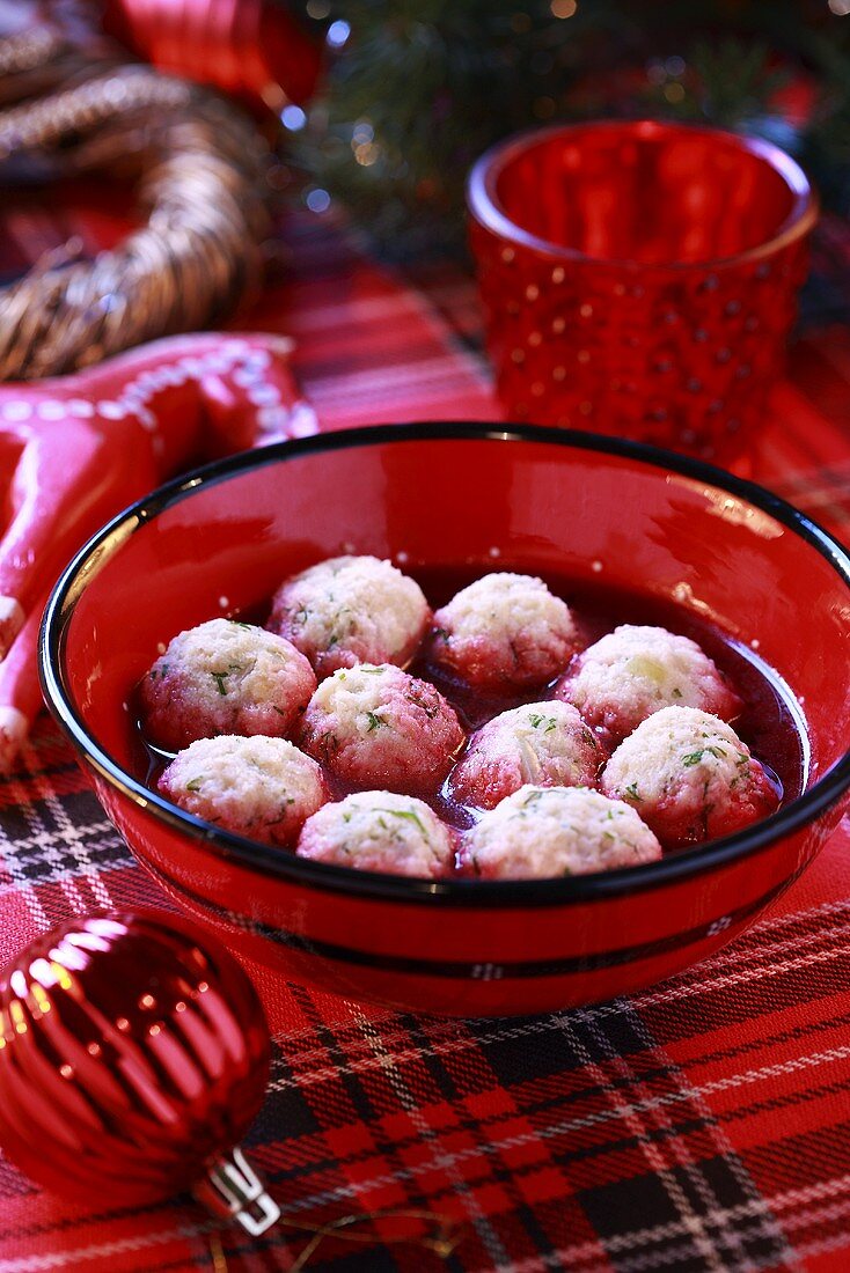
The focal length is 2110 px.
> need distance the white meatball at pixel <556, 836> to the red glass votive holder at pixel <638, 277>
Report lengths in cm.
16.9 centimetres
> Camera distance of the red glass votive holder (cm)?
46.4 centimetres
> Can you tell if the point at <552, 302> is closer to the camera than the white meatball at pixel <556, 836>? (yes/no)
no
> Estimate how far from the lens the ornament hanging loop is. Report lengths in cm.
33.3 centimetres
